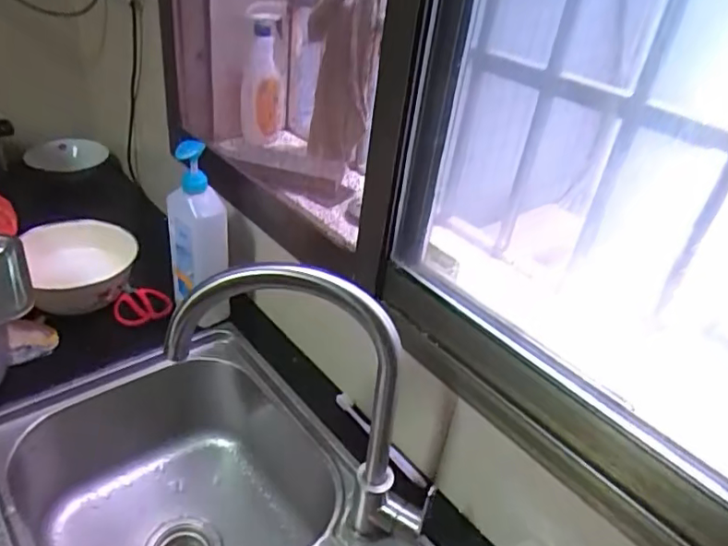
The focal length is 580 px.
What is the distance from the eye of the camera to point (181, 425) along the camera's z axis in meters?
0.945

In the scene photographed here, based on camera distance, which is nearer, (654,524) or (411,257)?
(654,524)

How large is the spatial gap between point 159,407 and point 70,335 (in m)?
0.183

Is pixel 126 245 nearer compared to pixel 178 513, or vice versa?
pixel 178 513

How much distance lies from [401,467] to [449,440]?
72mm

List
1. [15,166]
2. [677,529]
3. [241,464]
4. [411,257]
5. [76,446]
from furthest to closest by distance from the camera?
[15,166] > [241,464] > [76,446] > [411,257] > [677,529]

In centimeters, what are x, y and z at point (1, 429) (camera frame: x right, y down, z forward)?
(-47.6, 20.5, 73.4)

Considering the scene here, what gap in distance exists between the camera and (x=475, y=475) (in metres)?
0.711

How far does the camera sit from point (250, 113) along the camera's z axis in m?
1.007

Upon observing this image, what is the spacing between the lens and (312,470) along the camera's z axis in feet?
2.975

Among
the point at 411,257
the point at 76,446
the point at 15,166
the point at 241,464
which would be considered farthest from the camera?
the point at 15,166

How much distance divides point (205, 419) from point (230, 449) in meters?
0.065

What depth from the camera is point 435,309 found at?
648mm

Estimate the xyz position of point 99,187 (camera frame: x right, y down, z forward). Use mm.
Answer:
(-611, -197, 1301)

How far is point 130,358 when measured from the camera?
0.850 meters

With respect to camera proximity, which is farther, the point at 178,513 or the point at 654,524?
the point at 178,513

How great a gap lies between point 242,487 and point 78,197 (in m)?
0.776

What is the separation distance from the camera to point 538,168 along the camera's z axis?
836 mm

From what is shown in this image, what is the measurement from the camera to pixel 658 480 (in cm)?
49.1

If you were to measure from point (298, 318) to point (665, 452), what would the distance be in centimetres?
49.9

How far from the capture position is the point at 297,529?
0.892m

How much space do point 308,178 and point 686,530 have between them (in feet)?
2.090

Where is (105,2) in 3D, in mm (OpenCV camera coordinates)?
(-532, -557, 1162)
